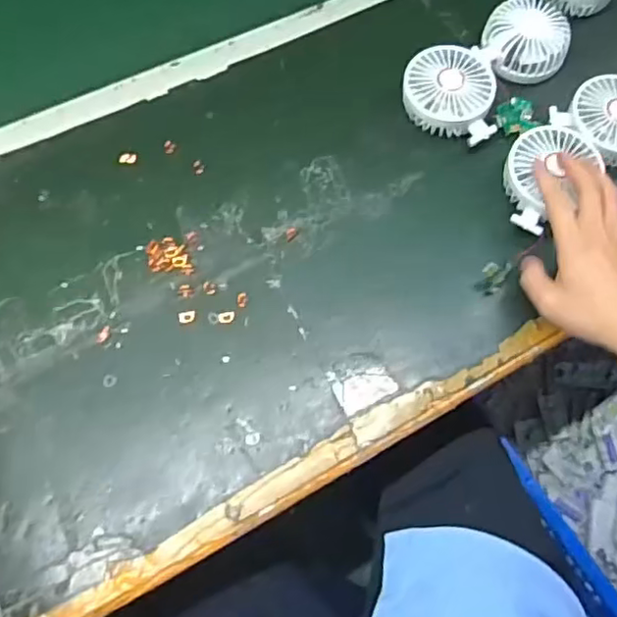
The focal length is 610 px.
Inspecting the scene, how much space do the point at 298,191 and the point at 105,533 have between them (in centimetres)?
31.6

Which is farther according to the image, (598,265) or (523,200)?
(523,200)

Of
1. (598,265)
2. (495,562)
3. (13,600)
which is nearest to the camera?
(598,265)

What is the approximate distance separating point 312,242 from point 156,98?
22.4cm

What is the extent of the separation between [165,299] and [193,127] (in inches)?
6.92

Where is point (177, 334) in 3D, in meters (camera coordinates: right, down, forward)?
(-0.109, 0.018, 0.545)

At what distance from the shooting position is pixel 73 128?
613 mm

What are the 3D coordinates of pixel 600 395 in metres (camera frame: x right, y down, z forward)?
(0.539, 0.159, 1.105)

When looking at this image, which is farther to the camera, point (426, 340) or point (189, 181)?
point (189, 181)

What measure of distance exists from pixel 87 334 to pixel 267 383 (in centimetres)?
15.8

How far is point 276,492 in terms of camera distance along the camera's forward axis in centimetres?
50.4

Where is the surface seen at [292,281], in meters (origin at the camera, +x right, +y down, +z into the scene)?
(-0.013, -0.027, 0.548)

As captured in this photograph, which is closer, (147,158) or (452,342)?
(452,342)

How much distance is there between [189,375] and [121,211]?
0.166 m

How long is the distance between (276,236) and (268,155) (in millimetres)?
87

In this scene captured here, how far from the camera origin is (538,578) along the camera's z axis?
554 millimetres

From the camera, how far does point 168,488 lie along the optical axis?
0.515m

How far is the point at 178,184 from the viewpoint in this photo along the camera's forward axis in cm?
58.4

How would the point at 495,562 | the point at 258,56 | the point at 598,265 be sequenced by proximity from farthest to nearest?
the point at 258,56 > the point at 495,562 > the point at 598,265

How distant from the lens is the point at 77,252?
569 millimetres

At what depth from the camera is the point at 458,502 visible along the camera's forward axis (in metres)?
0.600

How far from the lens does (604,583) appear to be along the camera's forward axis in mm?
739

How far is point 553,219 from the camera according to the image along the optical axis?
1.527ft
